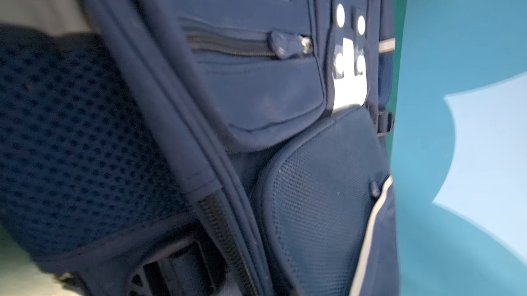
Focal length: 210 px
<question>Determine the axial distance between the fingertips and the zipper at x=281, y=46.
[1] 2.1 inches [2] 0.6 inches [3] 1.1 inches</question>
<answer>[1] 2.1 inches</answer>
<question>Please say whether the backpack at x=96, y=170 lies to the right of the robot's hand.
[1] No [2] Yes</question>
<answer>[1] No</answer>
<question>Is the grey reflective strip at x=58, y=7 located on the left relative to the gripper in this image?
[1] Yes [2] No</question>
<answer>[1] Yes</answer>
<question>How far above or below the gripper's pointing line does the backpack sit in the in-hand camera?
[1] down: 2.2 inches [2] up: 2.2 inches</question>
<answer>[2] up: 2.2 inches</answer>
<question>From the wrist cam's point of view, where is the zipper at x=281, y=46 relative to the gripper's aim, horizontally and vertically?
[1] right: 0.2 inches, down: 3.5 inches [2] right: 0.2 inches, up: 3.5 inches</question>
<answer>[2] right: 0.2 inches, up: 3.5 inches</answer>
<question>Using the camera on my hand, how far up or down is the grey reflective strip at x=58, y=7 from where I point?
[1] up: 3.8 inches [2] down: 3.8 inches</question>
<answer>[1] up: 3.8 inches</answer>
